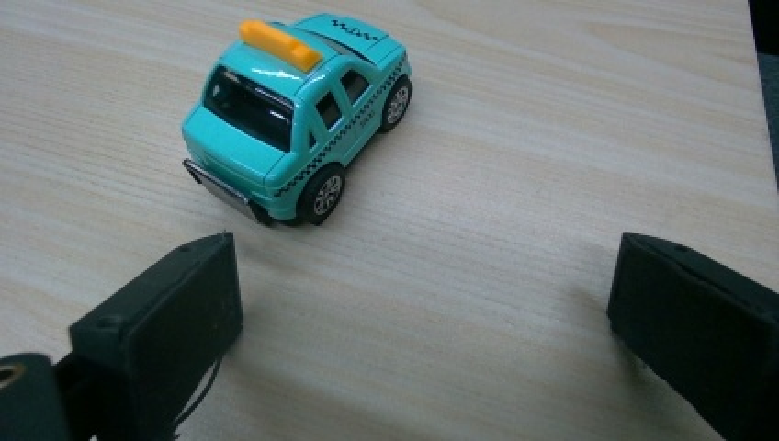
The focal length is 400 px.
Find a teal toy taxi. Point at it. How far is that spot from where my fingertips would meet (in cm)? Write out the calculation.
Where the fingertips would meet: pixel (420, 243), depth ≈ 11.2 cm
Teal toy taxi: pixel (307, 90), depth ≈ 8.9 cm
Forward = object depth − fingertip depth = 8.9 − 11.2 = -2.3 cm
Right of the fingertips ≈ -2.7 cm
Down from the fingertips ≈ -3.5 cm
Straight-line distance = √(forward² + right² + down²) = √((-2.3)² + (-2.7)² + (-3.5)²) = 5.0 cm
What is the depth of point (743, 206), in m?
0.112
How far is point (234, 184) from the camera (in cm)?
9.8
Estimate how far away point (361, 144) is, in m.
0.112
